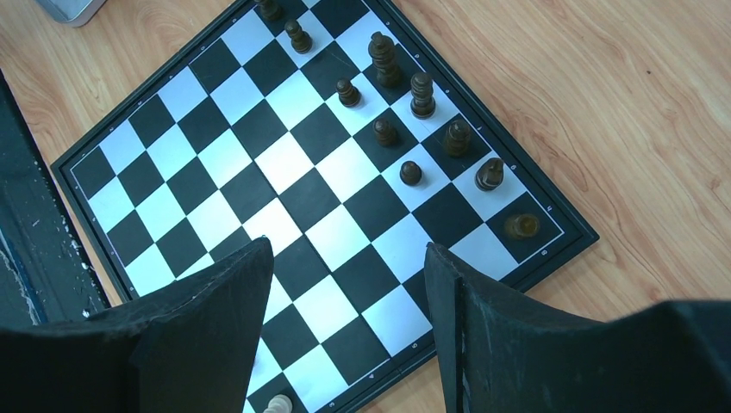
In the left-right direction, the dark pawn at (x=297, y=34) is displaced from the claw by 4.2 centimeters left.
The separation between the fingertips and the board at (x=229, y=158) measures 18.3 centimeters.
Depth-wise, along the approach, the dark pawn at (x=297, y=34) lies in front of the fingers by 18.9 centimeters.
